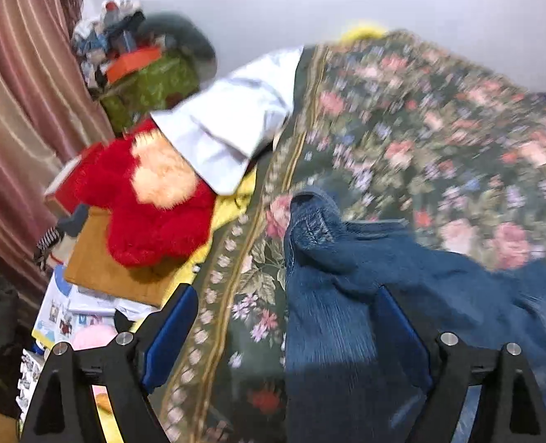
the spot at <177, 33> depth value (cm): 98.8
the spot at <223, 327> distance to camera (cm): 18.7
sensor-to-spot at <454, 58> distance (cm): 40.8
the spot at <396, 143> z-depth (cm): 33.4
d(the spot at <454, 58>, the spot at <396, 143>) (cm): 40.1
